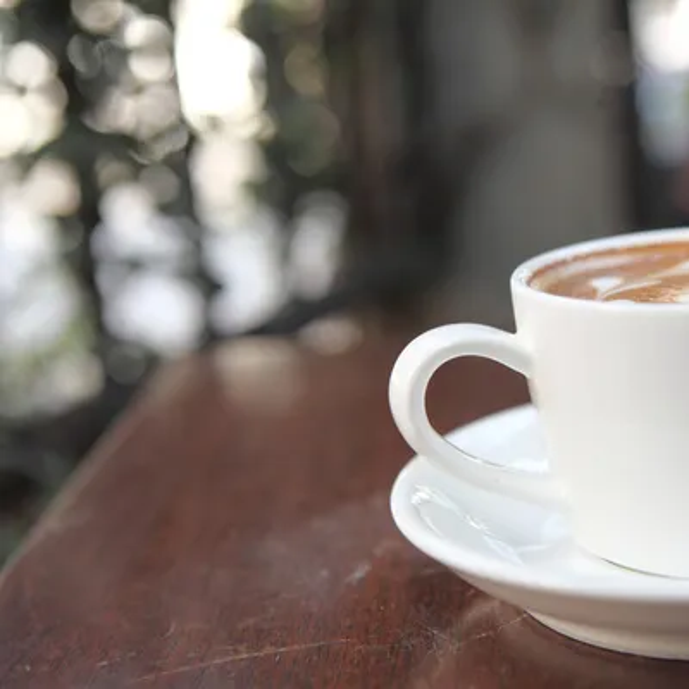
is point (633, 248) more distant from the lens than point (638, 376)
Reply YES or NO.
YES
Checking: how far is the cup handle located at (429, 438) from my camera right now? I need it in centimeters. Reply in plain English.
The scene depth at the cup handle located at (429, 438) is 39.5cm.
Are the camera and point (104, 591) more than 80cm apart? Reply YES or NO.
NO
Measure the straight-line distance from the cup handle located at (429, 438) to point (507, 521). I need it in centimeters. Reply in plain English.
The segment joining the cup handle located at (429, 438) and point (507, 521) has a length of 3.5cm.
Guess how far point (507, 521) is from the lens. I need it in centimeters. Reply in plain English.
Point (507, 521) has a depth from the camera of 41.8cm.
